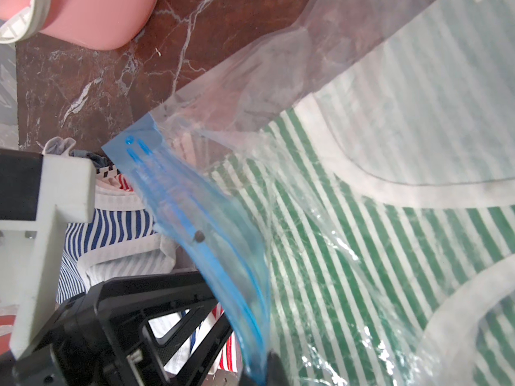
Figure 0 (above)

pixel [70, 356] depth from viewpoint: 12 cm
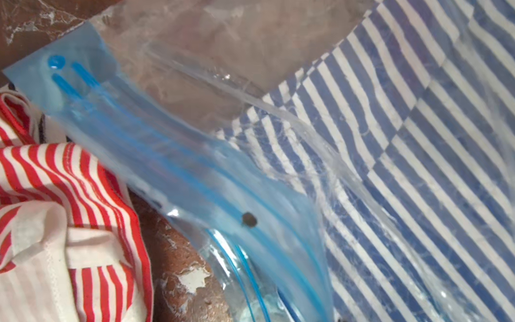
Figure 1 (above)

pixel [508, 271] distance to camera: 13 cm
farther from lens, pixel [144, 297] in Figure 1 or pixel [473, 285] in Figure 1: Pixel [144, 297] in Figure 1
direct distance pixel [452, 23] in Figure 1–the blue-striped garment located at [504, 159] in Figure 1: 6 cm
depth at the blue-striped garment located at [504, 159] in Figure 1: 13 cm
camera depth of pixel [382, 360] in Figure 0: 17 cm
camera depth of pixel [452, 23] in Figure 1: 13 cm
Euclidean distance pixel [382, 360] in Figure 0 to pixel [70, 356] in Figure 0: 17 cm
